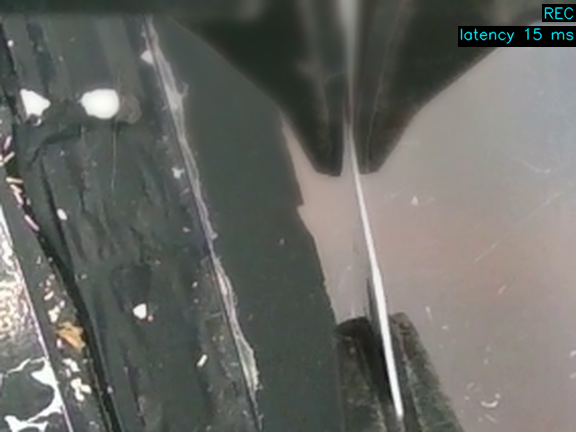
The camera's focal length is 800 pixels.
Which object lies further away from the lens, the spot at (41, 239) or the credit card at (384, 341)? The spot at (41, 239)
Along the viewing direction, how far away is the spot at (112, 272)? 35 cm
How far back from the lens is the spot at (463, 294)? 45 cm
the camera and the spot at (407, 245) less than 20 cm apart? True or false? False
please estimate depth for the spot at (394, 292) 42 cm
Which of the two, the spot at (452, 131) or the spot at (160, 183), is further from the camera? The spot at (452, 131)
